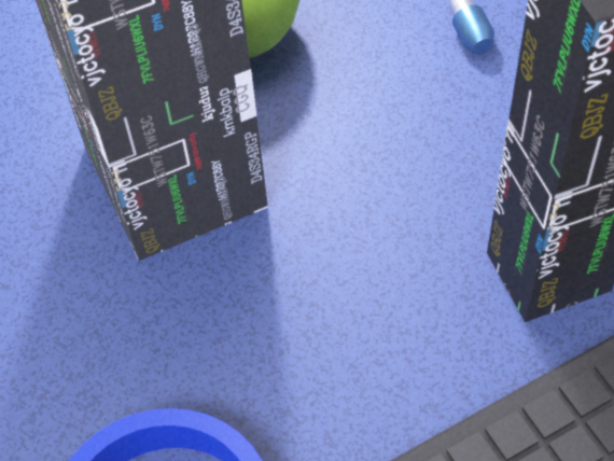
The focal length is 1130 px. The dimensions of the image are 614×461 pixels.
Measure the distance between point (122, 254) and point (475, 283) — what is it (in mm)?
170

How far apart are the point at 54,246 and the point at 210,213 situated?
7.9cm

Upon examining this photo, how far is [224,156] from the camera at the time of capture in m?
0.512

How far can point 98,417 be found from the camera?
502 mm

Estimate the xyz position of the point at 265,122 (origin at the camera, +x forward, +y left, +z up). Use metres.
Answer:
(0.590, 0.022, 0.056)

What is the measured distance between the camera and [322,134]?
0.584m

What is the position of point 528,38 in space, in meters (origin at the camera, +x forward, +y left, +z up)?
(0.410, -0.081, 0.070)

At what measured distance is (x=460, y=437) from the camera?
1.554 feet

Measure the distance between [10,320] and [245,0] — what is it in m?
0.192

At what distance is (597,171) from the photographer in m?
0.430

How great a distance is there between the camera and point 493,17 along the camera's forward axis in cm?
62.4

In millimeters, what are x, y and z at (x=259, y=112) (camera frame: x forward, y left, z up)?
(594, 25, 62)

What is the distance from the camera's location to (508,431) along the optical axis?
471 mm

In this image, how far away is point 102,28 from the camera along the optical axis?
0.420 meters

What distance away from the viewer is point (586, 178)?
43.1cm
